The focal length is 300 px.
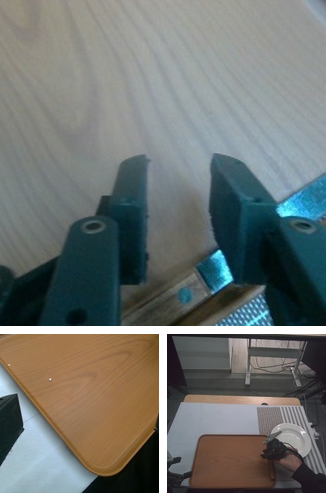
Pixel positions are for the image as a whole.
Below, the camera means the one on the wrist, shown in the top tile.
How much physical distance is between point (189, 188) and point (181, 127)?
0.030 metres

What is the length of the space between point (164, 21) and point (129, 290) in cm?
13.6

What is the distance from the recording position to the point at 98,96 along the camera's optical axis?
150mm

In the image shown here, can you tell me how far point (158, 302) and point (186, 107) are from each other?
0.294 feet

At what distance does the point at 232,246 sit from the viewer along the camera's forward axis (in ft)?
0.263

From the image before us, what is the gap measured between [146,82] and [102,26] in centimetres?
4.2

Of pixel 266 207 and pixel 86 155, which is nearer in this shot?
pixel 266 207

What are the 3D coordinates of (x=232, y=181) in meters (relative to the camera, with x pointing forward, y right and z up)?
(0.084, 0.020, -0.005)

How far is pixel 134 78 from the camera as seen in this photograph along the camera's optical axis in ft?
0.497

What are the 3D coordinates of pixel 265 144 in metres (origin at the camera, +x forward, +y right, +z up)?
(0.141, 0.049, 0.009)

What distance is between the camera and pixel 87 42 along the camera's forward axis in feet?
0.517

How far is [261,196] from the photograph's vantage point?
3.03 inches

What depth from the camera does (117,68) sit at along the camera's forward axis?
153mm

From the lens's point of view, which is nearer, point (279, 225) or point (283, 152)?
point (279, 225)

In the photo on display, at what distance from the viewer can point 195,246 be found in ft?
0.433

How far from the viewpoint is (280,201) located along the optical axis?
13.5 cm

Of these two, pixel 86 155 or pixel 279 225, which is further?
pixel 86 155
